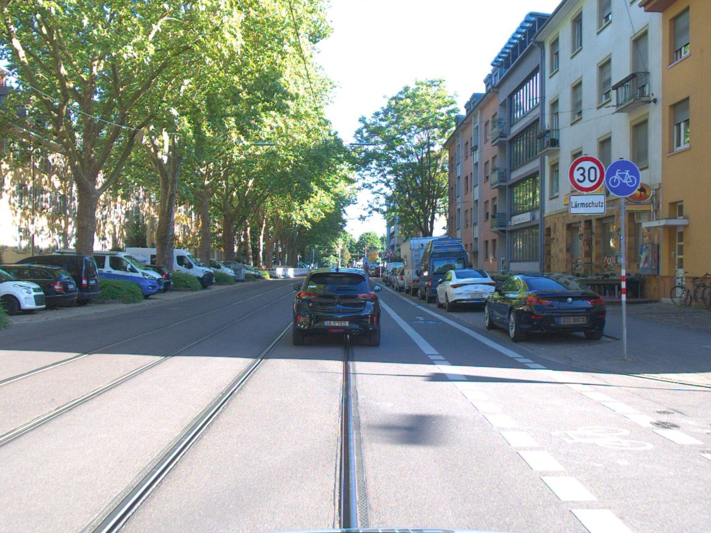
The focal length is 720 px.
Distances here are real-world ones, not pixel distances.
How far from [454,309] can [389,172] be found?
46566 millimetres

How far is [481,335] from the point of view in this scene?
1643 cm

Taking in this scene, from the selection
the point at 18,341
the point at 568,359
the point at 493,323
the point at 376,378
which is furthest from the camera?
the point at 493,323

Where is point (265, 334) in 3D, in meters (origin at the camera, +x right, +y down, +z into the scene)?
(-1.98, 1.43, 15.79)

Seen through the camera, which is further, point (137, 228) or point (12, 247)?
point (137, 228)

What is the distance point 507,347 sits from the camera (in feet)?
46.0

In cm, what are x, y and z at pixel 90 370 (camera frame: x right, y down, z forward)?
(-381, 143, 1036)

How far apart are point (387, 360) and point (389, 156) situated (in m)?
63.0

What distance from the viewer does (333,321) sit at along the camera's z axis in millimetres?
12965

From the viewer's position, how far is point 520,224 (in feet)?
144

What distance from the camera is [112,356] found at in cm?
1208

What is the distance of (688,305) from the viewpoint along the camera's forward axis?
2210 centimetres

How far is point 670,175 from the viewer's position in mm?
24040

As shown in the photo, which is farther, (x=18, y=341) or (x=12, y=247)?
(x=12, y=247)

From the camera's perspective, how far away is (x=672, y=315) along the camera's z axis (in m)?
19.2

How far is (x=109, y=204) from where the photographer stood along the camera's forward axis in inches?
2712

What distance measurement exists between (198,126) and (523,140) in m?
20.0

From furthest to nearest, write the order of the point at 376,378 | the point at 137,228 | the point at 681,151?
the point at 137,228
the point at 681,151
the point at 376,378

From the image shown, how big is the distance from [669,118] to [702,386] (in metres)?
16.6

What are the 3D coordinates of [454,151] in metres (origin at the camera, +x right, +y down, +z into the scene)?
(9.74, -10.81, 70.33)

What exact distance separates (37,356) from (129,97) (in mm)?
20047

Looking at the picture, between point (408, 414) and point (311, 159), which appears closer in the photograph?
point (408, 414)

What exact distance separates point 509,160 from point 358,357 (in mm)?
37400
